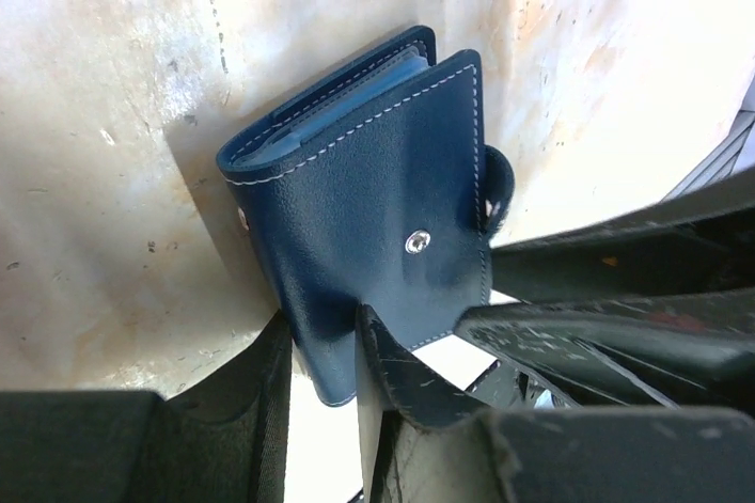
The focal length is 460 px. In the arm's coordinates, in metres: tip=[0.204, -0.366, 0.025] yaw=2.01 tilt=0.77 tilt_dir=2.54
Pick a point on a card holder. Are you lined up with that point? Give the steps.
Card holder: at (371, 184)
Where the gripper would land if it went straight down: (326, 316)
Offset right in the picture ≈ 0.004 m
Offset up in the picture ≈ 0.048 m
Picture right, in the arm's axes = (cos(yaw), sin(yaw)) = (cos(2.01), sin(2.01)) = (-0.425, 0.905)
Picture up, in the arm's axes = (-sin(yaw), cos(yaw)) = (-0.905, -0.425)
Move = offset right × picture right + offset up × picture up = 0.004 × (-0.425, 0.905) + 0.048 × (-0.905, -0.425) = (-0.045, -0.017) m
New position = tip + move = (0.204, -0.366) + (-0.045, -0.017) = (0.159, -0.383) m
Distance to move = √((-0.045)² + (-0.017)²) = 0.048 m
Lined up (within 0.02 m)? 0.048 ≥ 0.02, so no
